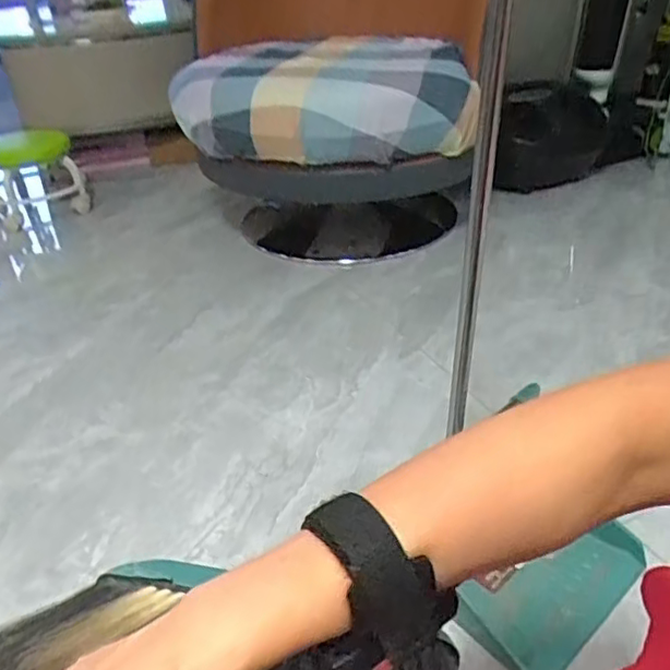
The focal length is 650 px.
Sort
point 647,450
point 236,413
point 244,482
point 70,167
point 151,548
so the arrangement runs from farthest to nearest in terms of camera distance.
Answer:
point 70,167 > point 236,413 > point 244,482 > point 151,548 > point 647,450

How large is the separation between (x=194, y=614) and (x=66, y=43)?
260.7 centimetres

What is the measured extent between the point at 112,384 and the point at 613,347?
934mm

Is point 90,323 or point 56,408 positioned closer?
point 56,408

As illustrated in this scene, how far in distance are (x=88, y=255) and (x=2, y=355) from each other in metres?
0.719

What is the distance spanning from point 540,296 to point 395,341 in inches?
13.73

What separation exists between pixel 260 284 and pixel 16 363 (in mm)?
525

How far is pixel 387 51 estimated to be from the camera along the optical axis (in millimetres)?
1493

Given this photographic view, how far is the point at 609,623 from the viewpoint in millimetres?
683

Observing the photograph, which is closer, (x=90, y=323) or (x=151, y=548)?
(x=151, y=548)

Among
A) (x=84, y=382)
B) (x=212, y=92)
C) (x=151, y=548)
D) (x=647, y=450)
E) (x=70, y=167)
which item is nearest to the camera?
(x=647, y=450)

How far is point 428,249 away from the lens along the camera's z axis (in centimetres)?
155.5

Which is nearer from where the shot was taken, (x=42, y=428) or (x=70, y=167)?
(x=42, y=428)

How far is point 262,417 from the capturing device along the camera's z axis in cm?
106.1

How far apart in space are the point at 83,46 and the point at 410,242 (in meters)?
1.589

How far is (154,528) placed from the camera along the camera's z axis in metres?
0.878

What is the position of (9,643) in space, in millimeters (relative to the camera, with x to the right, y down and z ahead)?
(-193, 183, 384)

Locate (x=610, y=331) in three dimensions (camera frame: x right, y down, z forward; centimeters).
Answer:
(52.3, -0.7, 122.9)

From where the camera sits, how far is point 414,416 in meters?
1.045

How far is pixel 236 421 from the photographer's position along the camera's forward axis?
1066mm

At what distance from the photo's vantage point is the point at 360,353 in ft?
4.045

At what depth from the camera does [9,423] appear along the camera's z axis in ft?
3.583

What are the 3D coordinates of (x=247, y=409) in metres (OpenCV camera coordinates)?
(-0.146, 0.125, 1.080)
